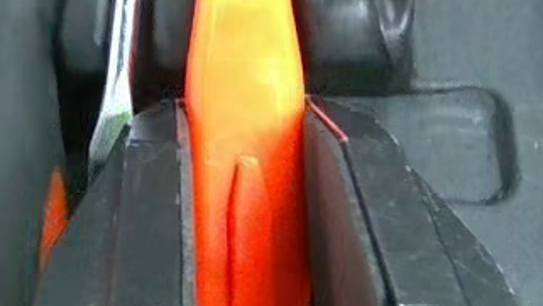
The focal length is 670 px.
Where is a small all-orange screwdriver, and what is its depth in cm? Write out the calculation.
Position in the image: (242, 68)
Edges: (185, 93), (305, 90)
Size in the image = sqrt((305 - 185)^2 + (93 - 90)^2) = 120 px
Actual size: about 1.7 cm
Depth = focal length * actual size / size in the image = 670 * 1.7 / 120 = 9.5 cm
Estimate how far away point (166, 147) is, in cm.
8.3
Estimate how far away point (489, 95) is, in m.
0.109
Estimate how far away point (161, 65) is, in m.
0.105
